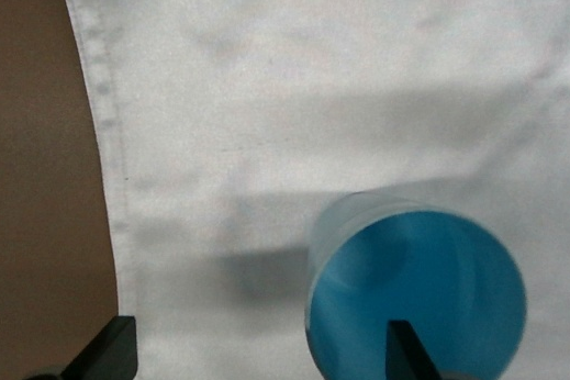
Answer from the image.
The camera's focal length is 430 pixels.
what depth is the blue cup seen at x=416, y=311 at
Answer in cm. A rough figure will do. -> Roughly 20 cm
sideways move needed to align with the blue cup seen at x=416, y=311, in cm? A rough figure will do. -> Right: 7 cm
